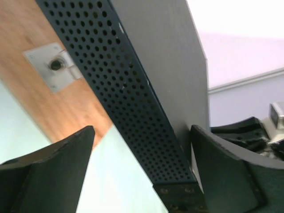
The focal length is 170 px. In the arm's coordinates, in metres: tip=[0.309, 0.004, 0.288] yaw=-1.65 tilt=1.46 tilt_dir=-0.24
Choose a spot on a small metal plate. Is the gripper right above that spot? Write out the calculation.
Small metal plate: at (53, 66)
Where the gripper would land: (141, 128)
Error right in the picture ≈ 0.008 m, after correcting for the viewing angle (in raw pixels, the point is left of the landing spot)
Error up in the picture ≈ 0.184 m
Picture right, in the arm's axes = (cos(yaw), sin(yaw)) = (cos(-1.65), sin(-1.65)) = (-0.079, -0.997)
Picture up, in the arm's axes = (-sin(yaw), cos(yaw)) = (0.997, -0.079)
Move = error right · picture right + error up · picture up = 0.008 · (-0.079, -0.997) + 0.184 · (0.997, -0.079) = (0.183, -0.023) m
Target = tip + move = (0.309, 0.004) + (0.183, -0.023) = (0.492, -0.019) m
Length of the move = √(0.183² + (-0.023)²) = 0.184 m
Lined up (within 0.02 m)? 0.184 ≥ 0.02, so no
